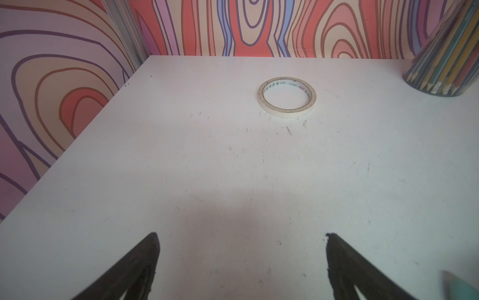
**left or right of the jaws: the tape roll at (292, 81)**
right

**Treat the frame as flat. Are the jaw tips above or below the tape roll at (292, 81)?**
below

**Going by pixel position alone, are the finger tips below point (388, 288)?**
no

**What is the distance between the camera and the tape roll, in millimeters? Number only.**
294

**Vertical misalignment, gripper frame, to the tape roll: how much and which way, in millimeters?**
51 up

